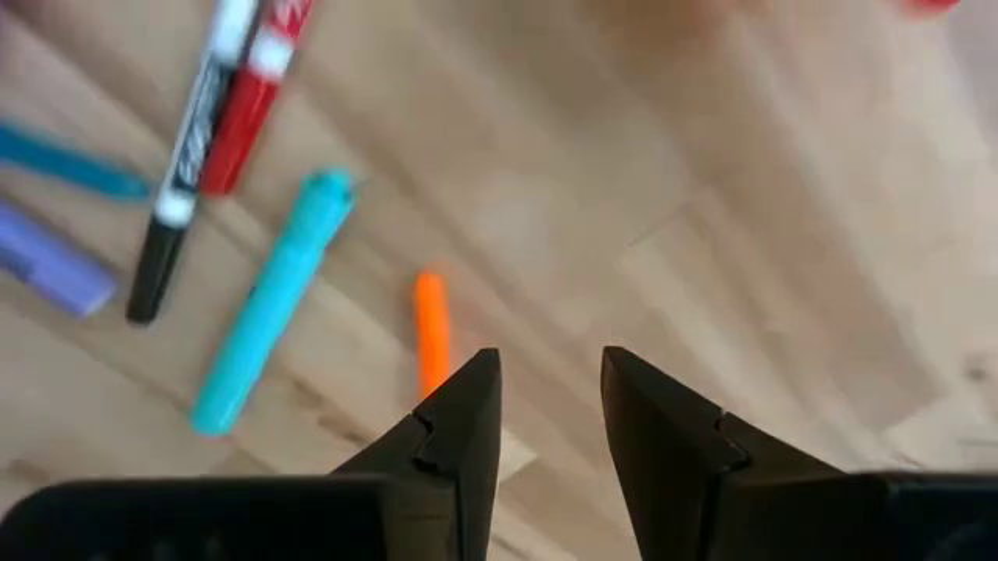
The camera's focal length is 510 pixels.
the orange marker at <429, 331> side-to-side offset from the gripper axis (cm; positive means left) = +4
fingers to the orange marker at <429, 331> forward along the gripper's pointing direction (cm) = 9
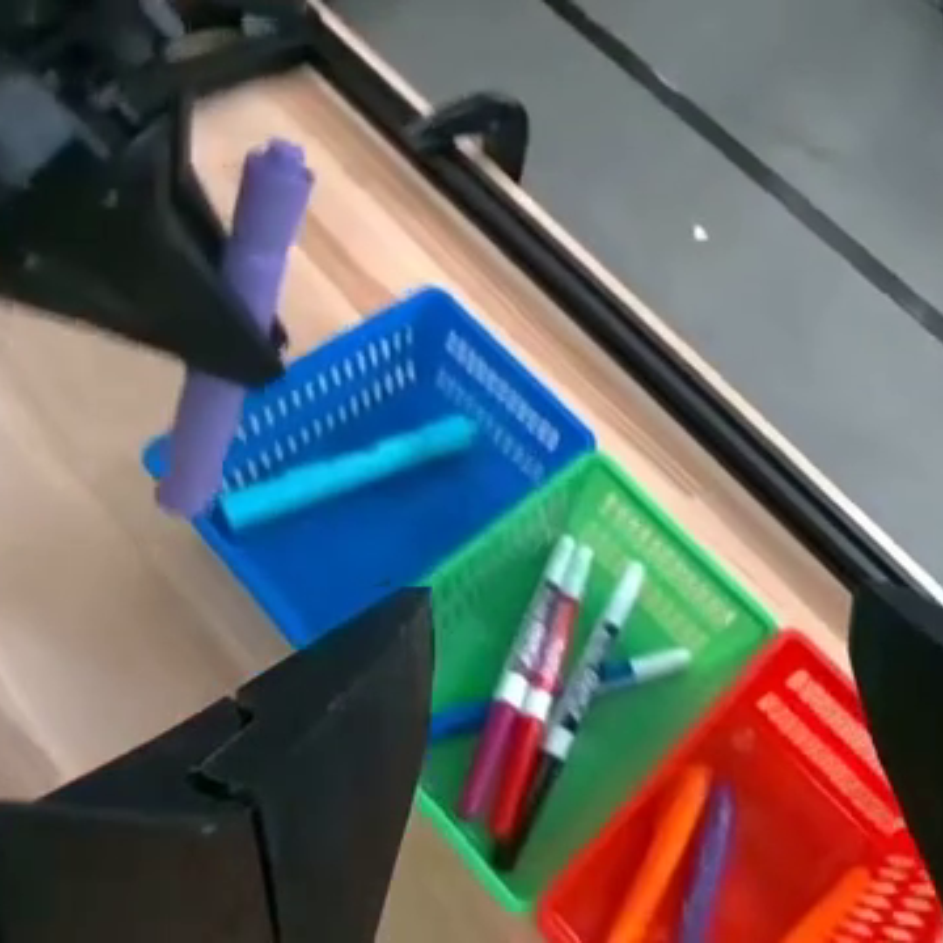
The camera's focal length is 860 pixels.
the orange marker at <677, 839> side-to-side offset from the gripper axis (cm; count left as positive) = -3
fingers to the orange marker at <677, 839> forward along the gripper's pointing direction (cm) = 17
